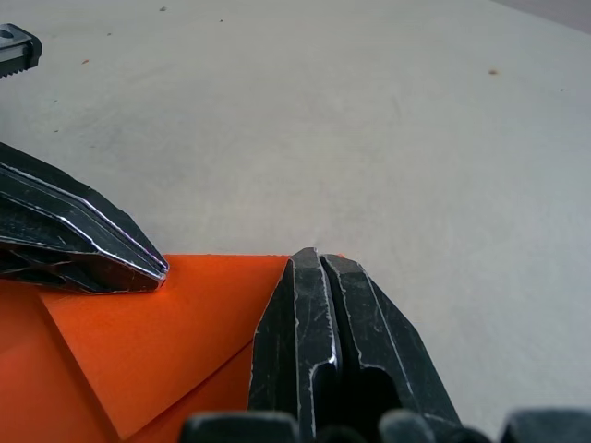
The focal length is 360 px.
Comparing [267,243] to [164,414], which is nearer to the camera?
[164,414]

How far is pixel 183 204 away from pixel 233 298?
0.051m

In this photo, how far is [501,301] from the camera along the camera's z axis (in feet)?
0.342

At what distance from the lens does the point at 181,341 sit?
3.68 inches

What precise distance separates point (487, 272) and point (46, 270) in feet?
0.408

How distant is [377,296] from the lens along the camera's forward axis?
73mm

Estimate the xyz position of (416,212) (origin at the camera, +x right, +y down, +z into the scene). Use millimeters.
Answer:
(42, -2, 128)

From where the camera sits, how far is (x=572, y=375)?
0.297 ft

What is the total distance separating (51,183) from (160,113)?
0.274 feet

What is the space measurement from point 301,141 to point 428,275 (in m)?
0.077

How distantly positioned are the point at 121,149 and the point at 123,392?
0.342ft

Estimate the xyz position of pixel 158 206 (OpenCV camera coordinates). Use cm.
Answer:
(-5.1, -0.4, 13.3)

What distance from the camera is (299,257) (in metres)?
0.090

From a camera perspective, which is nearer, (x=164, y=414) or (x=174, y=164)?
(x=164, y=414)

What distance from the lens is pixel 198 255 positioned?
113 mm

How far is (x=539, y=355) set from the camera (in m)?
0.094

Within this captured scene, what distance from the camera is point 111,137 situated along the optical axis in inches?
6.21

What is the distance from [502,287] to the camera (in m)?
0.107

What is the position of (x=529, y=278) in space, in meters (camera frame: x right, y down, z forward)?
(0.071, 0.018, 0.110)

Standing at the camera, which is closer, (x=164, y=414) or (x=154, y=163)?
(x=164, y=414)

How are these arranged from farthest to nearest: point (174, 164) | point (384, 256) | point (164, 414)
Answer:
1. point (174, 164)
2. point (384, 256)
3. point (164, 414)

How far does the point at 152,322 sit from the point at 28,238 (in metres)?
0.037

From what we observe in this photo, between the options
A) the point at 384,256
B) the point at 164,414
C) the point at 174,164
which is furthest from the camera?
the point at 174,164
